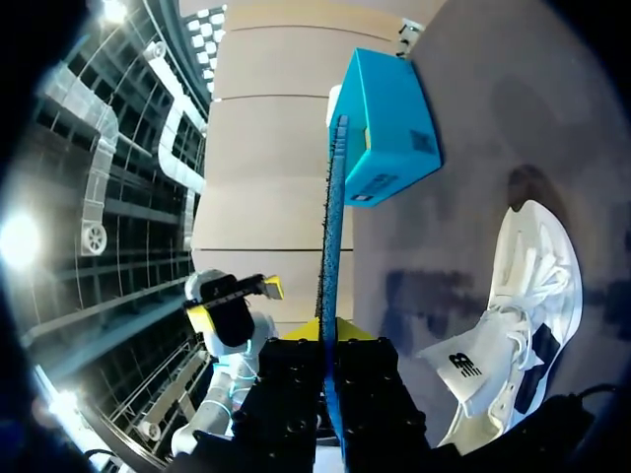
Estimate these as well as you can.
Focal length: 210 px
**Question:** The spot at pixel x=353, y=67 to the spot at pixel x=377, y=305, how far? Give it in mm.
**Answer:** Roughly 677 millimeters in a straight line.

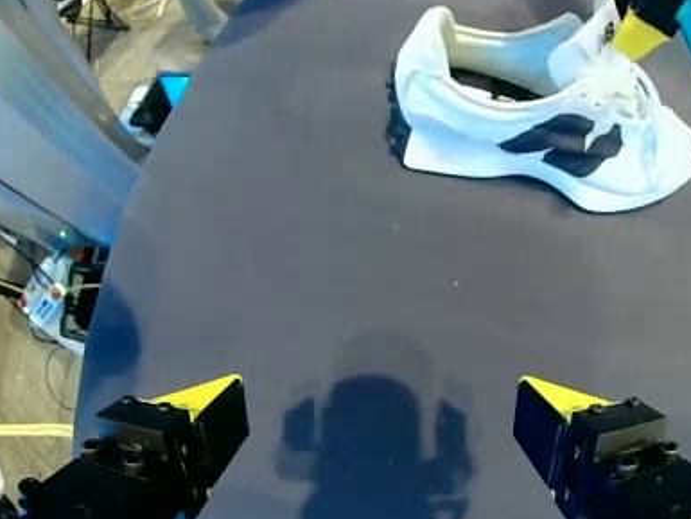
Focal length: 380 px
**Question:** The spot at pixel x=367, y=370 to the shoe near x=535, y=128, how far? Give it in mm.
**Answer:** Roughly 204 millimeters in a straight line.

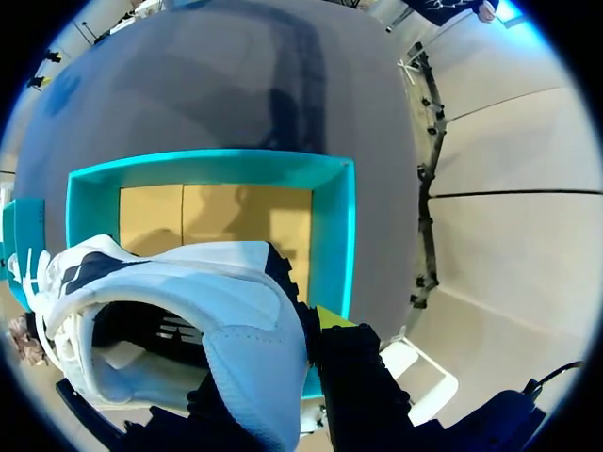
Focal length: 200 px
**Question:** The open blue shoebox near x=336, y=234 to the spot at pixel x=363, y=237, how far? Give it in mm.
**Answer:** Roughly 152 millimeters in a straight line.

